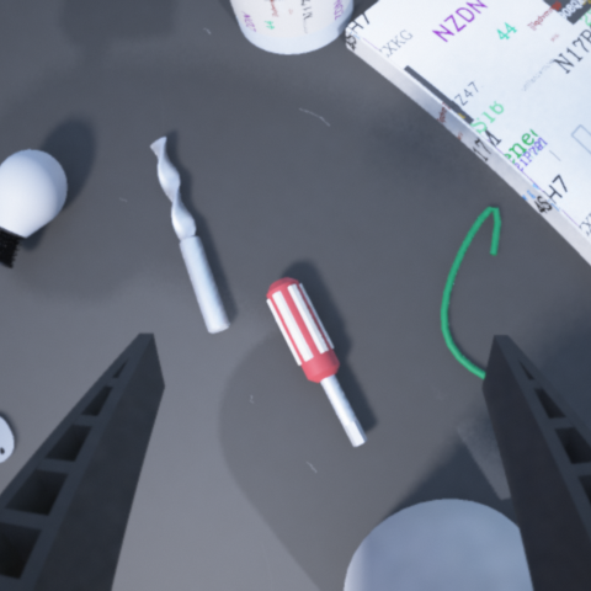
Which way must you shift to be aligned with the drill bit near (191, 245): left or right?
=> left
fingertips—the book near (584, 124) distance in cm? Just the number.
=> 18.1
The gripper tips — how far from the bulb near (24, 201) in cm? Just the number.
=> 17.7
The surface at (477, 193) sits on which side of the fingers, left or right?
=> right
Does the screwdriver near (312, 347) lie closer than 20 centimeters to the tips of the claw? Reply YES or NO.
=> YES
